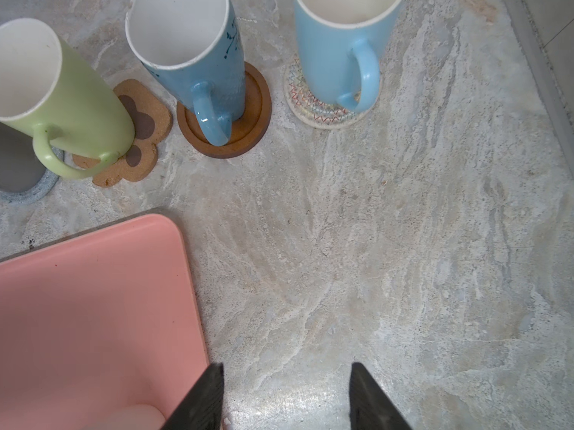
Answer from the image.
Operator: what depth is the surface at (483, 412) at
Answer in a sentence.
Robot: The distance between the lens and the surface at (483, 412) is 22.7 cm.
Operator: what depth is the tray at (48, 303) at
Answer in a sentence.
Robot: The distance between the lens and the tray at (48, 303) is 27.9 cm.
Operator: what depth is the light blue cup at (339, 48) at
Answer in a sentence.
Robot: The distance between the lens and the light blue cup at (339, 48) is 20.2 cm.
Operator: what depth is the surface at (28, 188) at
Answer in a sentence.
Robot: The distance between the lens and the surface at (28, 188) is 29.8 cm.
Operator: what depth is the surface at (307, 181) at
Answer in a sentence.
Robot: The distance between the lens and the surface at (307, 181) is 28.2 cm.
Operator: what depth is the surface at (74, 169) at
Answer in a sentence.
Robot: The distance between the lens and the surface at (74, 169) is 22.0 cm.
